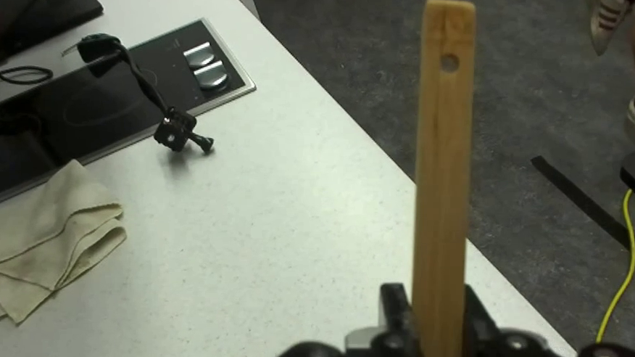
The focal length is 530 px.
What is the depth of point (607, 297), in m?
1.361
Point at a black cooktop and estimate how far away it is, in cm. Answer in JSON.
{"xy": [79, 117], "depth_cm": 75.2}
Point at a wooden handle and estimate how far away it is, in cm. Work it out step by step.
Location: (446, 64)
Opposite edges: (416, 203), (467, 205)
Apparent span = √((467 - 416)² + (205 - 203)²) = 51 px
True span ≈ 1.4 cm
Depth = focal length · true span / apparent span = 530 · 1.4 / 51 = 14.5 cm
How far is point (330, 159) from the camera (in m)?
0.544
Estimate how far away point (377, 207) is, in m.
0.479
